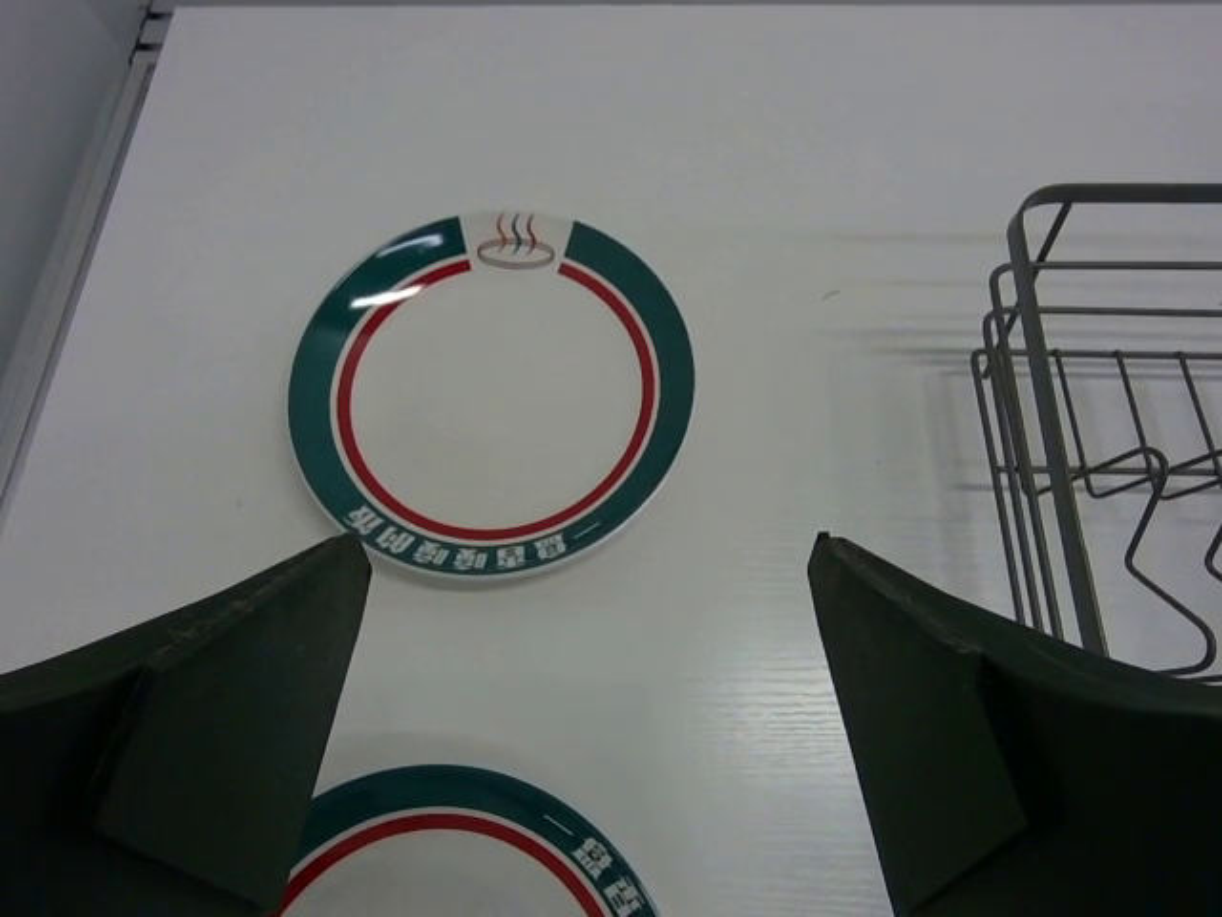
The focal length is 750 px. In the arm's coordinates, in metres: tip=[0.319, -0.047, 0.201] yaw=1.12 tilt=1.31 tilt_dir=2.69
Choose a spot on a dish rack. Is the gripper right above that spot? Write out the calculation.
Dish rack: pixel (1096, 352)
Where the gripper would land: (603, 692)
Gap right in the picture: about 0.257 m
Gap up in the picture: about 0.164 m
Picture right, in the arm's axes = (cos(yaw), sin(yaw)) = (cos(1.12), sin(1.12)) = (0.436, 0.900)
Picture up, in the arm's axes = (-sin(yaw), cos(yaw)) = (-0.900, 0.436)
Move = gap right * picture right + gap up * picture up = 0.257 * (0.436, 0.900) + 0.164 * (-0.900, 0.436) = (-0.036, 0.303) m
Target = tip + move = (0.319, -0.047) + (-0.036, 0.303) = (0.283, 0.256) m
Length of the move = sqrt((-0.036)^2 + 0.303^2) = 0.305 m
Lined up (within 0.02 m)? 0.305 >= 0.02, so no
